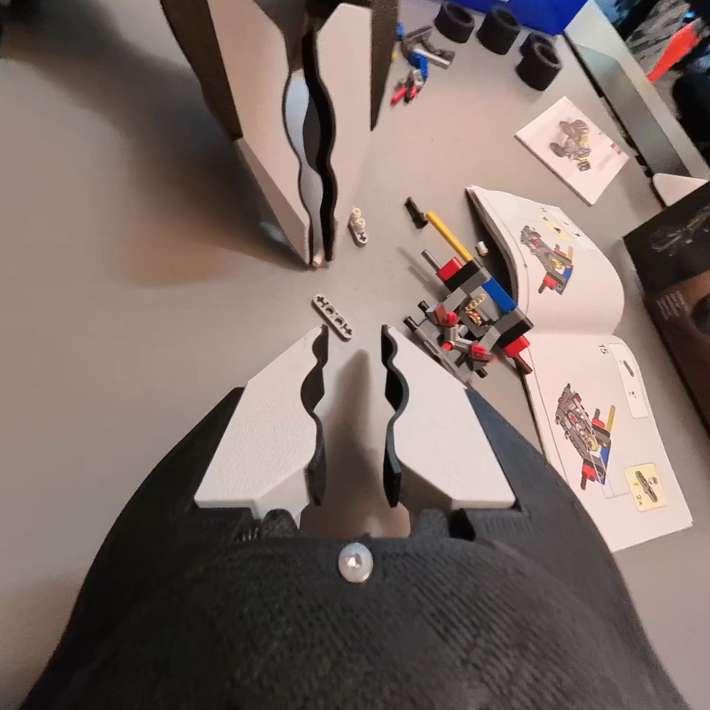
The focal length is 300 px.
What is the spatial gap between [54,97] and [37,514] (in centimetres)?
21.5

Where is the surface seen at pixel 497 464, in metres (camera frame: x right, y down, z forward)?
(0.034, 0.026, 0.070)

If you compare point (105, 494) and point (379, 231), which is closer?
point (105, 494)

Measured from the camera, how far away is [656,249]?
0.848 feet

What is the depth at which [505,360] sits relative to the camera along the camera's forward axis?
197 mm

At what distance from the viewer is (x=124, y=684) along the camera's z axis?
38 mm

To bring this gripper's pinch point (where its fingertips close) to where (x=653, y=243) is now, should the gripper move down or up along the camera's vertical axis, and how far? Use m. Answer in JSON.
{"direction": "up", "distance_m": 0.083}

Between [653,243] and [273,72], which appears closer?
[273,72]

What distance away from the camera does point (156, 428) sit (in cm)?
12.7

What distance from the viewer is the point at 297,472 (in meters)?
0.07

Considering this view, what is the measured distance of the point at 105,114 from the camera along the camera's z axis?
0.560ft

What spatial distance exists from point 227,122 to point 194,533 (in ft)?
0.47

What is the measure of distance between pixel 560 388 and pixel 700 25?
372.5 cm

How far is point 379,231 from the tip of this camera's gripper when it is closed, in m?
0.09

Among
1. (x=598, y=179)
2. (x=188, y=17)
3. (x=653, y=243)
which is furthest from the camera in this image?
(x=598, y=179)

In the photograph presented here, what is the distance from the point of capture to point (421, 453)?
73 mm

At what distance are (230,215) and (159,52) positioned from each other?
135mm

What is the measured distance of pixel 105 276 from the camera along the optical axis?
14.2cm

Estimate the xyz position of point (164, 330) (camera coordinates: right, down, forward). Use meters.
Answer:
(-0.091, -0.012, 0.142)

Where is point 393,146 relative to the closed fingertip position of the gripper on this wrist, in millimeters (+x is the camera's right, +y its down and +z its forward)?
(30, -151, 85)

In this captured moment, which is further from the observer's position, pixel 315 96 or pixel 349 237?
pixel 349 237

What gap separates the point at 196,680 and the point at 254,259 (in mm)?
165

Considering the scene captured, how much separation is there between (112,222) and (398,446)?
0.587ft

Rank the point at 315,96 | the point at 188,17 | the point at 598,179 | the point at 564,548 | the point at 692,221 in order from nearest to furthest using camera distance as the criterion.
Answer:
1. the point at 564,548
2. the point at 188,17
3. the point at 315,96
4. the point at 692,221
5. the point at 598,179

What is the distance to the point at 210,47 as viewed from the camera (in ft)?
0.35

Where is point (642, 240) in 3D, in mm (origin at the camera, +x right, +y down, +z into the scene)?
(260, -104, 269)

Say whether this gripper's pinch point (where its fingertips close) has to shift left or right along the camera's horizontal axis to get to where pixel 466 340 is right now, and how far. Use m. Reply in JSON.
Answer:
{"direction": "right", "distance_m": 0.063}
